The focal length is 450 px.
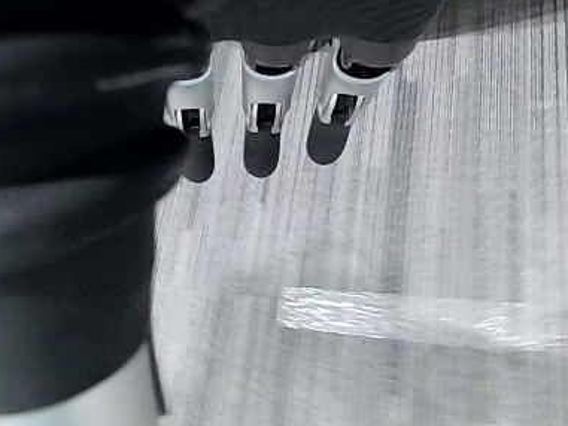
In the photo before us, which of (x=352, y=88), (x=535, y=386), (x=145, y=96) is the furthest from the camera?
(x=535, y=386)

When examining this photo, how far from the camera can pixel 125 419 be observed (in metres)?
0.062

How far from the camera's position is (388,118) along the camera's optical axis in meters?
0.650

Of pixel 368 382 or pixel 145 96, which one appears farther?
pixel 368 382

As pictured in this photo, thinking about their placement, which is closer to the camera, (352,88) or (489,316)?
(352,88)

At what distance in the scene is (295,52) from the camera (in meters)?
0.105

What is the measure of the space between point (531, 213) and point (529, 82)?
17.4 cm

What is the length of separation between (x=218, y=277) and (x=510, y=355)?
0.371m

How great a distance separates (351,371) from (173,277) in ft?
0.962

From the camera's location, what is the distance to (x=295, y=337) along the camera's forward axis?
0.600 meters

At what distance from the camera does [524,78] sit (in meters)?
0.607

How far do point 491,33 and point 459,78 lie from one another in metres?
0.076

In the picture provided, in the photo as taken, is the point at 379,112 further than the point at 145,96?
Yes

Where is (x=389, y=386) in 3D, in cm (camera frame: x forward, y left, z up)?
(54.9, -12.0, -20.1)

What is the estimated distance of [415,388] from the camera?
0.540 metres

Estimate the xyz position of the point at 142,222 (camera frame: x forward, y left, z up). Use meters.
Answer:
(0.060, 0.019, -0.001)

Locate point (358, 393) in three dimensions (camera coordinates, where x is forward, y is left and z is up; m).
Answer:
(0.557, -0.086, -0.214)

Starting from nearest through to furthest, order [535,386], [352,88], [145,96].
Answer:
[145,96] < [352,88] < [535,386]

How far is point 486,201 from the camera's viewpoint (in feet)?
1.891

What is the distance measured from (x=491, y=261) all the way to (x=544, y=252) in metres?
0.054

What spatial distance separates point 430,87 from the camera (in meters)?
0.645

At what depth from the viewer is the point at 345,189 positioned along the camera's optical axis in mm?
638

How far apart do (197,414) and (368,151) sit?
43.2cm
